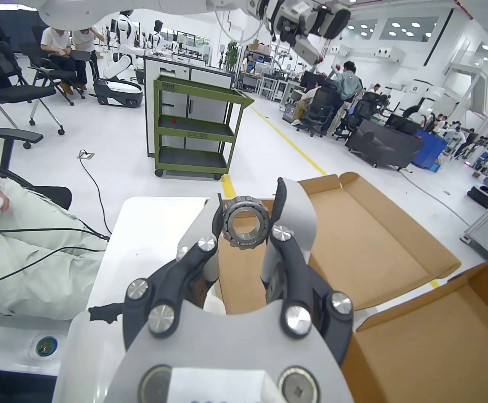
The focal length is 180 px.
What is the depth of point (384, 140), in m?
2.68
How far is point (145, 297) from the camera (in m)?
0.07
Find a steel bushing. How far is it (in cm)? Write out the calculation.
Location: (241, 203)
Opposite edges: (244, 248), (247, 196)
Span in the image = √((247 - 244)² + (248 - 196)²) = 52 px
Real span ≈ 3.5 cm
Distance from the camera = focal length · real span / span in the image = 180 · 3.5 / 52 = 12.1 cm
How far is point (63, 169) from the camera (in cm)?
137.7
